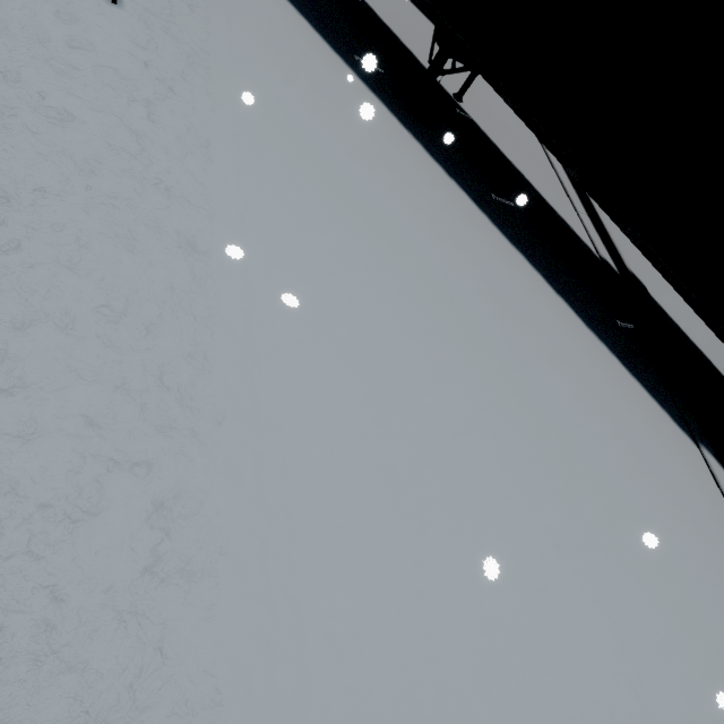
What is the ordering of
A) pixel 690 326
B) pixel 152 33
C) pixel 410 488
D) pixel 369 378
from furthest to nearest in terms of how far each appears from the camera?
pixel 690 326 → pixel 152 33 → pixel 369 378 → pixel 410 488

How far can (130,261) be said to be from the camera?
2.96 metres

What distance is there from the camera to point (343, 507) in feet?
10.1

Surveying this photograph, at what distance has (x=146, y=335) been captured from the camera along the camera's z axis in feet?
9.20

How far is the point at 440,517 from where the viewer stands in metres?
3.49

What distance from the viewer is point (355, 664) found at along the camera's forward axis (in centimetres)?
264

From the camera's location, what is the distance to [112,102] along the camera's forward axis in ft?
11.6

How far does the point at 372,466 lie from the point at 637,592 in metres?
3.82

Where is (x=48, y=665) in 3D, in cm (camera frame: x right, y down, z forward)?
(-163, 158, 188)

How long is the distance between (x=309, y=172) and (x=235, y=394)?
3215mm

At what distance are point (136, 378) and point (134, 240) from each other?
49.4 inches

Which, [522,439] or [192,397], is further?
[522,439]

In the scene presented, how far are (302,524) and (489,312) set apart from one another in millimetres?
3944

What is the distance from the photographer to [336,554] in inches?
114

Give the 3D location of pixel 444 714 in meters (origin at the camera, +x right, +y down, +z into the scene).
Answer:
(0.63, 2.72, 2.79)

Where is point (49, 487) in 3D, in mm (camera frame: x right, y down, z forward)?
(-1867, 746, 2160)

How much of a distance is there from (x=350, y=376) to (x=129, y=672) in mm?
2578

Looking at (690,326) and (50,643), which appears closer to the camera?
(50,643)

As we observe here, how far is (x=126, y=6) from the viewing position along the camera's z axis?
420 centimetres

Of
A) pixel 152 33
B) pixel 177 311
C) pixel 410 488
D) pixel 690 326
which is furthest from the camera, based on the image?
pixel 690 326

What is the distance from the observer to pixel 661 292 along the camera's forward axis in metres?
8.62

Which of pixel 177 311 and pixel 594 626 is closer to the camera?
pixel 177 311

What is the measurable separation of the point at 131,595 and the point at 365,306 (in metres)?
3.21
